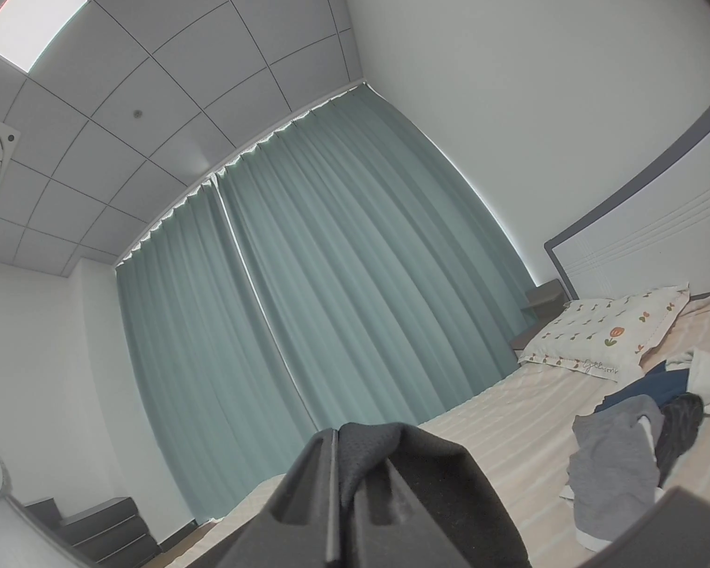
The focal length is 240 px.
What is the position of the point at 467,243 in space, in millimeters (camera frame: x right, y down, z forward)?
(742, -272, 1533)

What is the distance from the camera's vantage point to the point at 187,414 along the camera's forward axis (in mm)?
1572

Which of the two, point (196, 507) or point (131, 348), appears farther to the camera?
point (131, 348)

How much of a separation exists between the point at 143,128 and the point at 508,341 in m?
2.973

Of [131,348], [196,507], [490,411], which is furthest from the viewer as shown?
[131,348]

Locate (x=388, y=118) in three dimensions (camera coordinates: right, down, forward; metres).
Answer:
(0.298, -1.371, 1.808)

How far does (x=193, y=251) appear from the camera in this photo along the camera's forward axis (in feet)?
6.093

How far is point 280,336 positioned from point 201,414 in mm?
1002

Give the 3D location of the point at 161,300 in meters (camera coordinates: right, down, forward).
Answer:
(-1.782, 0.116, 1.826)

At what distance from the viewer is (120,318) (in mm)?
1854

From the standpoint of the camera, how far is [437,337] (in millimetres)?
1435

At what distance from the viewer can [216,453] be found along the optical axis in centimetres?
147.7

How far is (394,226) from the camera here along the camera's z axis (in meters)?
1.619

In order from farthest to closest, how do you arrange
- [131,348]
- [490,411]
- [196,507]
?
[131,348] > [196,507] > [490,411]

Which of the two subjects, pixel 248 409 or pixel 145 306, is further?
pixel 145 306

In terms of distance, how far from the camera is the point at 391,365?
1438mm

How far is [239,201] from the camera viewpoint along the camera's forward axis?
187.1 centimetres

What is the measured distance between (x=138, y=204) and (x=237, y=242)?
1203mm

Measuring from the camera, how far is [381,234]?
1.620 m

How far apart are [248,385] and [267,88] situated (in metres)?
2.329

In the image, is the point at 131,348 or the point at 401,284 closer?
the point at 401,284

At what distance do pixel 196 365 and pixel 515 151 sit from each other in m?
2.538

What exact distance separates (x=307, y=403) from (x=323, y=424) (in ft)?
0.568
